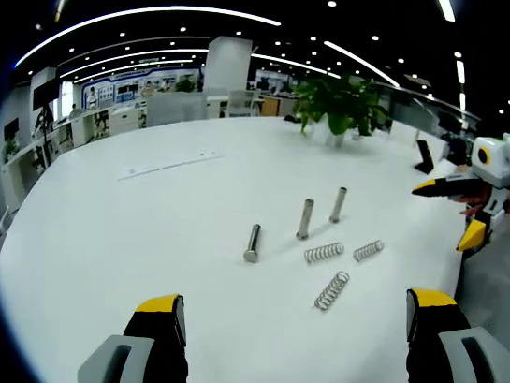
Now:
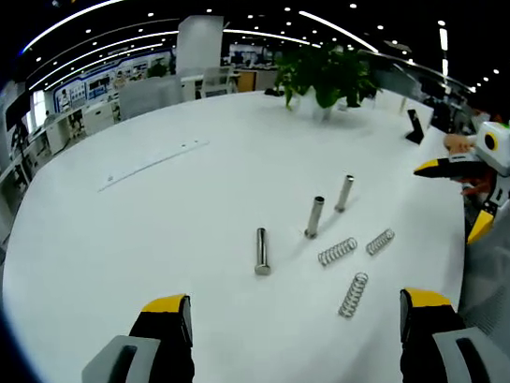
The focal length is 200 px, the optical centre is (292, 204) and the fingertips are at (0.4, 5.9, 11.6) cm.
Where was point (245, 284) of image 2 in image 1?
[232, 268]
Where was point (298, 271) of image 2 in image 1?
[283, 263]
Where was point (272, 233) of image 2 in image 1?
[266, 231]
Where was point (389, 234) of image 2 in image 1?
[379, 245]
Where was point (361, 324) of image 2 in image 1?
[337, 318]
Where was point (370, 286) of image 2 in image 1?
[351, 286]
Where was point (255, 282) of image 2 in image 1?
[242, 268]
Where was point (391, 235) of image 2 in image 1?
[381, 246]
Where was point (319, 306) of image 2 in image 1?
[297, 296]
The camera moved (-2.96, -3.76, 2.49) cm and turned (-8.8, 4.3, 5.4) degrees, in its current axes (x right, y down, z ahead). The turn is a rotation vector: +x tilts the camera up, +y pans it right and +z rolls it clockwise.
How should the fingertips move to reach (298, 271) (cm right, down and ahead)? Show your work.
Match in image 1: (283, 263)
Lens distortion: small
Without the rotation = (283, 263) rotated by (8.8, -4.3, -5.4) degrees = (272, 232)
Disparity in y = 232 - 271 = -39 px
Pixels from centre = 232 - 204 = 28 px
Depth = (focal length * move down - pixels from centre * move ahead) / disparity = (200 * (-3.76) - 28 * 2.49) / (-39) = (-752 - 69.72) / (-39) = -821.72 / (-39) = 21.1 cm
Right of the camera ~ 0.6 cm
Down from the camera ~ 7.3 cm
From the fingertips = (right, down, depth) - fingertips = (0.6, 7.3, 21.1) - (0.4, 5.9, 11.6) = (0.2, 1.4, 9.5) cm
Between the fingers? no
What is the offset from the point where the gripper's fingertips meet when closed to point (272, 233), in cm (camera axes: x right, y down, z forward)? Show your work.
Match in image 1: (266, 231)
Lens distortion: small
Without the rotation = (266, 231) rotated by (8.8, -4.3, -5.4) degrees = (252, 203)
Disparity in y = 203 - 233 = -30 px
Pixels from centre = 203 - 204 = -1 px
Depth = (focal length * move down - pixels from centre * move ahead) / disparity = (200 * (-3.76) - (-1) * 2.49) / (-30) = (-752 - (-2.49)) / (-30) = -749.51 / (-30) = 25.0 cm
Right of the camera = (x - centre x) * depth / focal length = (272 - 292) * 25.0 / 200 = -2.5 cm
Down from the camera = (y - centre y) * depth / focal length = (233 - 204) * 25.0 / 200 = 3.6 cm
From the fingertips = (right, down, depth) - fingertips = (-2.5, 3.6, 25.0) - (0.4, 5.9, 11.6) = (-2.9, -2.3, 13.4) cm
Between the fingers? no
